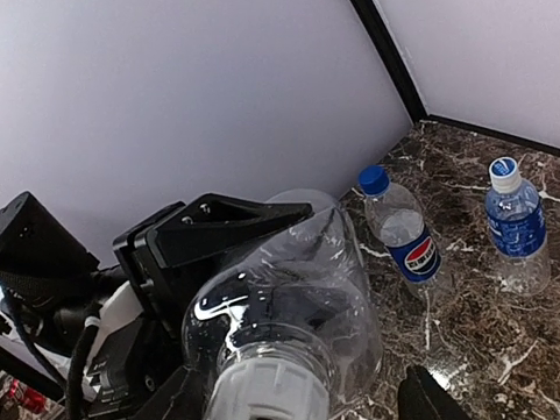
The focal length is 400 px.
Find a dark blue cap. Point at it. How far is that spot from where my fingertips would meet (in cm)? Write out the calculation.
Where the fingertips would meet: pixel (302, 387), depth: about 9.4 cm
Dark blue cap: pixel (373, 178), depth: about 41.3 cm
Forward = object depth - fingertip depth = 41.3 - 9.4 = 31.9 cm
Right of the fingertips: about 7.5 cm
Down from the fingertips: about -5.9 cm
Straight-line distance = sqrt(forward^2 + right^2 + down^2) = sqrt(31.9^2 + 7.5^2 + (-5.9)^2) = 33.3 cm
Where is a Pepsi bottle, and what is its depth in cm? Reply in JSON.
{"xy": [394, 212], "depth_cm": 43.3}
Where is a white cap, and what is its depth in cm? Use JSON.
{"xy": [504, 169], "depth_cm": 35.6}
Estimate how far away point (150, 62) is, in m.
0.604
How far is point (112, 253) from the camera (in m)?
0.659
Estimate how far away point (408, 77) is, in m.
0.832
